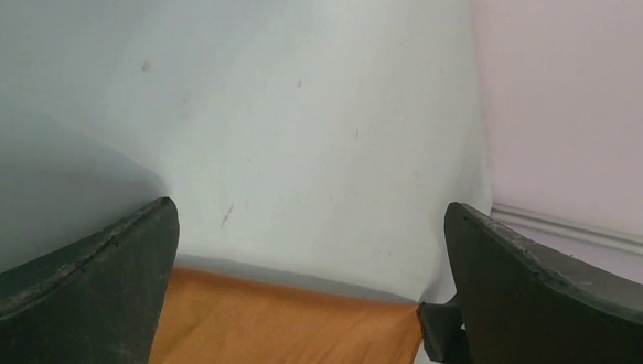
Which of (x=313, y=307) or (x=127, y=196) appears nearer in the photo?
(x=127, y=196)

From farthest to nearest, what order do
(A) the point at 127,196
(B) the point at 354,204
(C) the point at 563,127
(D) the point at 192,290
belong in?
1. (C) the point at 563,127
2. (B) the point at 354,204
3. (D) the point at 192,290
4. (A) the point at 127,196

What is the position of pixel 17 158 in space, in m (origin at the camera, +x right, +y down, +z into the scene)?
(-0.069, -0.005, 0.106)

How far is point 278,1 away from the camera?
0.588 ft

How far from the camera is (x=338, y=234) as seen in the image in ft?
0.917

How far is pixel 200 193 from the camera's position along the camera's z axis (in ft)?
0.539

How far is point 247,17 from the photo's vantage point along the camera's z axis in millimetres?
165

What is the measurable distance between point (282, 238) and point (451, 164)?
34.1cm

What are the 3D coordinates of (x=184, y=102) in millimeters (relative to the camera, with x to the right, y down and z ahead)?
(-43, -25, 148)

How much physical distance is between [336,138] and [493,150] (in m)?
0.540

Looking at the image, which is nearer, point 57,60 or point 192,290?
point 57,60

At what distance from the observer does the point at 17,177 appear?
0.107m

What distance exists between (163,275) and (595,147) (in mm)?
629

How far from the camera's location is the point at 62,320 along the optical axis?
0.278ft

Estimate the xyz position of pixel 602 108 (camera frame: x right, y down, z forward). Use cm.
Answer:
(31.7, -8.3, 53.6)

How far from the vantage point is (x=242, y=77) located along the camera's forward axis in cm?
17.0

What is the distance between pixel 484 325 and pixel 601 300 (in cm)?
4.6

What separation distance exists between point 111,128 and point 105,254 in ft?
0.132

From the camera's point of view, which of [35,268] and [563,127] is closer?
[35,268]

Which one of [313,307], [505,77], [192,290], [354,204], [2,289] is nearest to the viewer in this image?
[2,289]

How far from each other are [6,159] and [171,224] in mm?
53

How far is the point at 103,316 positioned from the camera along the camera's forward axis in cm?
10.1

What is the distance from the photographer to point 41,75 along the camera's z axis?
106 millimetres
